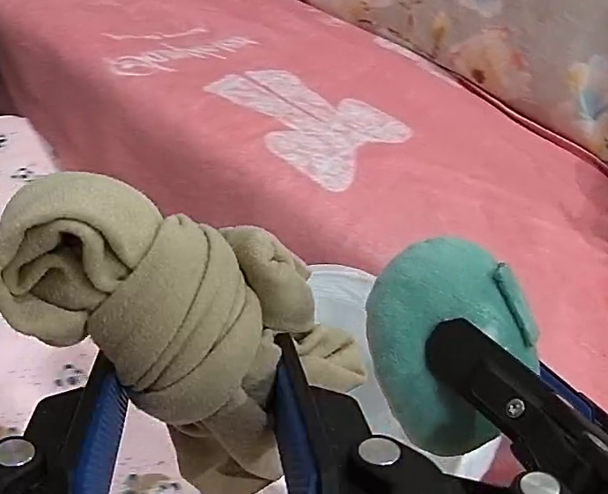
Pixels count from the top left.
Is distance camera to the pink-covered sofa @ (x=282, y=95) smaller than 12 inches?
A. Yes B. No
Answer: B
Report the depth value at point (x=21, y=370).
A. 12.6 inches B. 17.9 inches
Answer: A
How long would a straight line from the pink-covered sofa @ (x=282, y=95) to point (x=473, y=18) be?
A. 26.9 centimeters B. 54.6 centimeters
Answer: B
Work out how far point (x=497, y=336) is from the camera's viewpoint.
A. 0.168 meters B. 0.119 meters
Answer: A
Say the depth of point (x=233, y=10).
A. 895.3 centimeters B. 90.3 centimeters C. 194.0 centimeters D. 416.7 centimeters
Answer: B
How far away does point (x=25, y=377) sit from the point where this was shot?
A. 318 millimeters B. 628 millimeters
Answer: A
